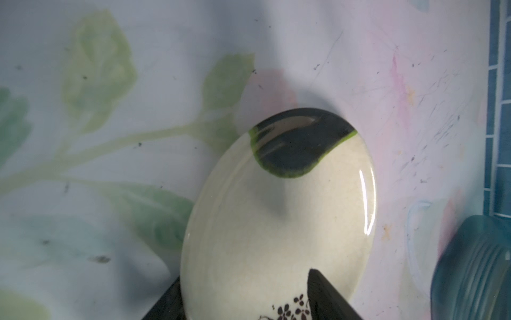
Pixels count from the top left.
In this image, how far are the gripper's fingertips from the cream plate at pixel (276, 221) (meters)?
0.03m
